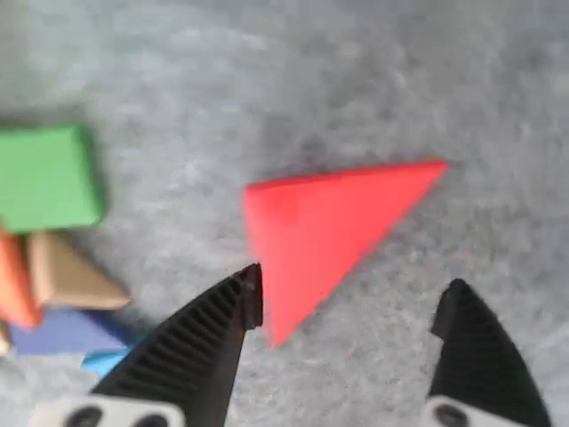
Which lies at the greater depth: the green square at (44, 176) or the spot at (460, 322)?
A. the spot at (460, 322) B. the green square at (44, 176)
B
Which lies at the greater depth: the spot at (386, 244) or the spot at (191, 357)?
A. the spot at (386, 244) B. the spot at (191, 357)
A
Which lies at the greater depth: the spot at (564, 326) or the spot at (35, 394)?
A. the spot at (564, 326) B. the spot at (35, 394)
B
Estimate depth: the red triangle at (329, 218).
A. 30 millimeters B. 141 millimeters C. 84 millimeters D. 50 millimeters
B
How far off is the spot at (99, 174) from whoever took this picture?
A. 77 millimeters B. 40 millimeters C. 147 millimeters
C
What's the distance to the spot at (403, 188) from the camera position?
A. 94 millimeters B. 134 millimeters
B
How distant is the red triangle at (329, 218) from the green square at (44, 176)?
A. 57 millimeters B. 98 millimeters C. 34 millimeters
B
